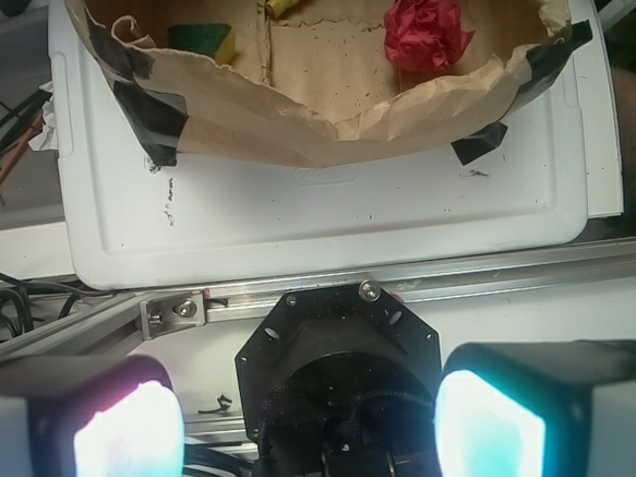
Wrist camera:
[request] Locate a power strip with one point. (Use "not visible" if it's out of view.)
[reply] not visible
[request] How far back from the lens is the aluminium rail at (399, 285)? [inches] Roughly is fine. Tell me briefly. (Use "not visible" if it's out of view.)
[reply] Close to 12 inches.
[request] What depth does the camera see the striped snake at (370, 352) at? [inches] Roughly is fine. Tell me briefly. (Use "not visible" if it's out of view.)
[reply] not visible
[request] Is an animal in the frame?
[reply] no
